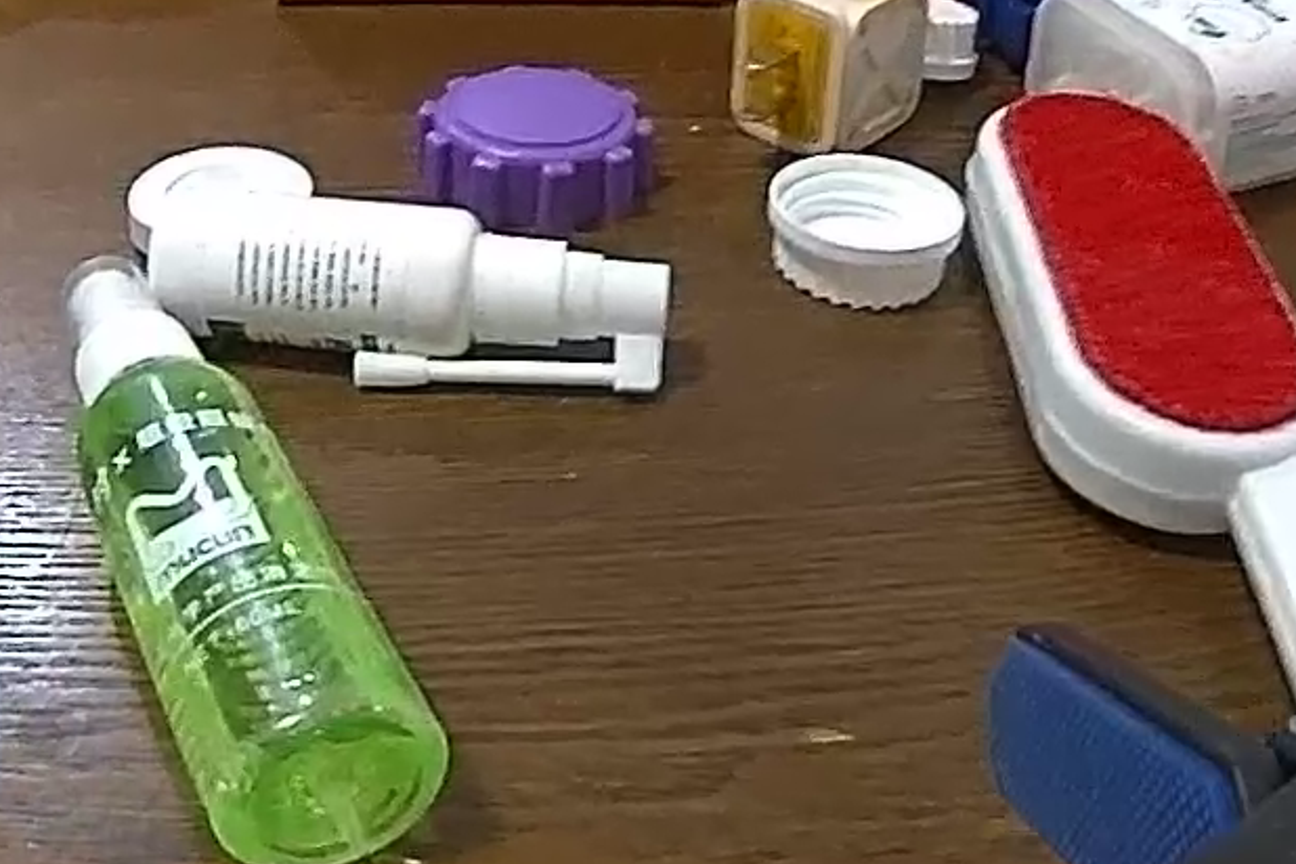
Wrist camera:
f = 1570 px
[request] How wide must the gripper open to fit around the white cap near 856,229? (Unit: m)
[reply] 0.040
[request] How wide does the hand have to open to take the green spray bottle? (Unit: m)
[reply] 0.030
